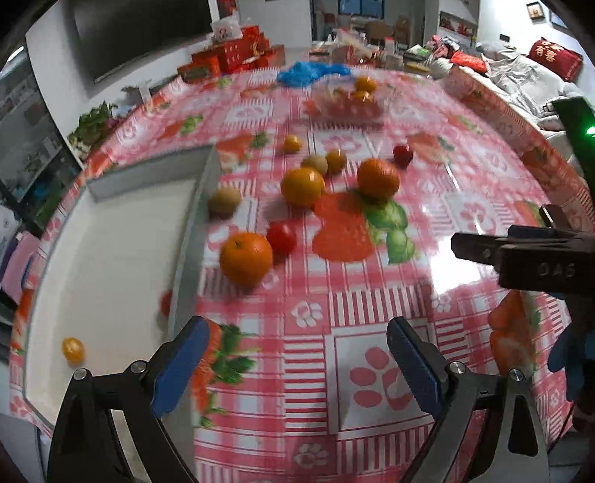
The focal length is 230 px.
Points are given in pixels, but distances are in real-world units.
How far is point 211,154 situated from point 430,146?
27.2 cm

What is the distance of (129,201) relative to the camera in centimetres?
23.0

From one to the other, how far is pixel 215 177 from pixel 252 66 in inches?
100.14

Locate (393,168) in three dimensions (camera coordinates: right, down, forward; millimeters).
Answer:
(85, -66, 188)

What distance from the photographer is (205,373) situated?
0.419 ft

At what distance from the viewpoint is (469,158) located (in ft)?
0.815

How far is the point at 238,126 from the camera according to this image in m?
0.310

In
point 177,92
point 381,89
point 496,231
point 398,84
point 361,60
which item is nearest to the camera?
point 496,231

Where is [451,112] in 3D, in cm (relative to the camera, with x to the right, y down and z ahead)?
(30.9, -26.4, 34.2)

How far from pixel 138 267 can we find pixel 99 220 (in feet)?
0.421

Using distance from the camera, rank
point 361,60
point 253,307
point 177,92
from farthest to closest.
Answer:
point 361,60
point 177,92
point 253,307

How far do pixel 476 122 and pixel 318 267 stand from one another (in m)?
0.472

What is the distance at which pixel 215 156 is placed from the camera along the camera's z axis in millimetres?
220

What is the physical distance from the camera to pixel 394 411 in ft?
0.347

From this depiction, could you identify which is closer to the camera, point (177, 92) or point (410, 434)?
point (410, 434)

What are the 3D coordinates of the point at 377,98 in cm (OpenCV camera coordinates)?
(12.4, -22.6, 30.2)

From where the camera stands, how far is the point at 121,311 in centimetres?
15.0

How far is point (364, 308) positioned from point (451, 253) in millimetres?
95

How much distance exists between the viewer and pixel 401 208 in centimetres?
19.8

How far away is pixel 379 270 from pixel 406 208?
0.074 metres

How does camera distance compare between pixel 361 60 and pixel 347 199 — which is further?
pixel 361 60

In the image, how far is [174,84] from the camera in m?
0.461

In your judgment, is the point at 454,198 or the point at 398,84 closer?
the point at 454,198
